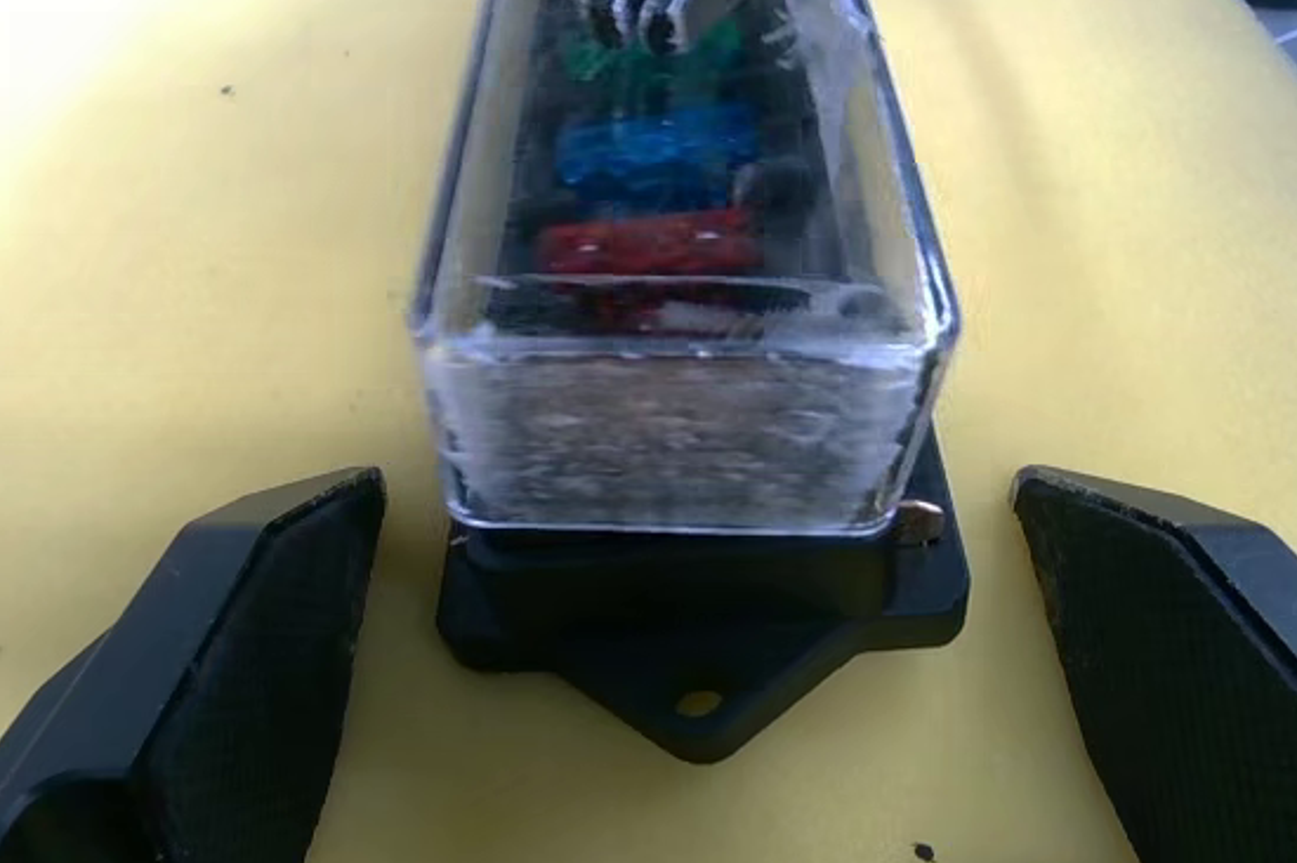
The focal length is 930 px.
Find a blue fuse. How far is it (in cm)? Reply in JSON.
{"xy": [673, 161], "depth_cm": 9.0}
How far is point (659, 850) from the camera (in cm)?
8.2
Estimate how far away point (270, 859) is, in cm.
7.1
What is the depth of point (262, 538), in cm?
7.5
